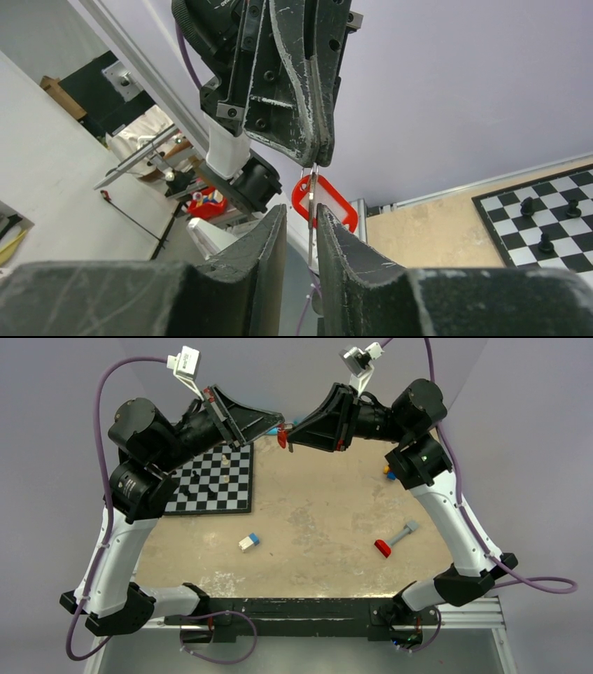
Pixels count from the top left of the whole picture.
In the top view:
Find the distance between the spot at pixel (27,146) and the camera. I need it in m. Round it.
approx. 2.17 meters

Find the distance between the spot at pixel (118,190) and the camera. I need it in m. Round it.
approx. 2.72 meters

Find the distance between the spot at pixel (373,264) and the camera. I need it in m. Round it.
approx. 0.08 meters

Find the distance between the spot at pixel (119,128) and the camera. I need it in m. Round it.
approx. 1.07 meters

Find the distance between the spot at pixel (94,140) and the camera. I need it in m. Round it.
approx. 2.64 meters

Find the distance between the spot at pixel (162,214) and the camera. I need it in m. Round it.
approx. 3.06 meters

